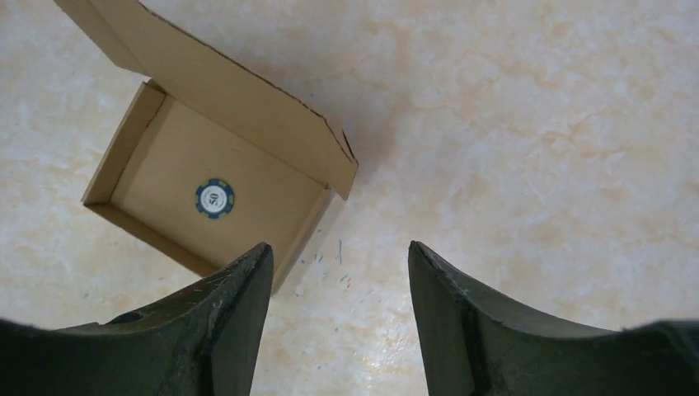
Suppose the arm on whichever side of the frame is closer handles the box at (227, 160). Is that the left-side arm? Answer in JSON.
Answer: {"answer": "yes"}
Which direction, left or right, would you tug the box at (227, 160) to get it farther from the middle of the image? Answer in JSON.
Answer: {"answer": "left"}
